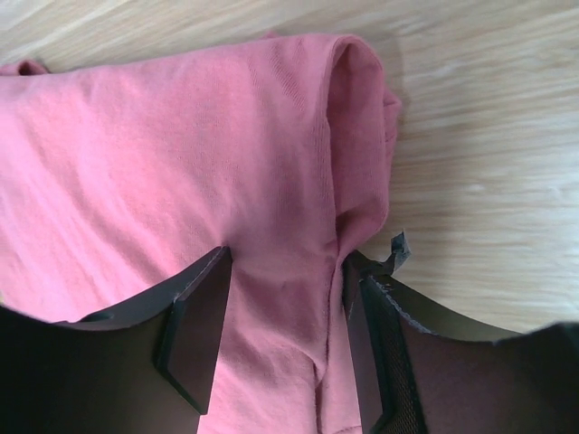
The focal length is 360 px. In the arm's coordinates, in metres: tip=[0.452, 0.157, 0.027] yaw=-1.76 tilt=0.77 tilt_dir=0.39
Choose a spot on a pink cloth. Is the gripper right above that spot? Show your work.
Pink cloth: at (251, 148)
Going straight down, the gripper lands at: (284, 259)
Error right in the picture ≈ -0.014 m
Error up in the picture ≈ 0.045 m
Picture right, in the arm's axes = (cos(yaw), sin(yaw)) = (cos(-1.76), sin(-1.76)) = (-0.188, -0.982)
Picture up, in the arm's axes = (-sin(yaw), cos(yaw)) = (0.982, -0.188)
Move = error right × picture right + error up × picture up = -0.014 × (-0.188, -0.982) + 0.045 × (0.982, -0.188) = (0.047, 0.005) m
Target = tip + move = (0.452, 0.157) + (0.047, 0.005) = (0.499, 0.162) m
Length of the move = √(0.047² + 0.005²) = 0.047 m
Lined up (within 0.02 m)? 0.047 ≥ 0.02, so no
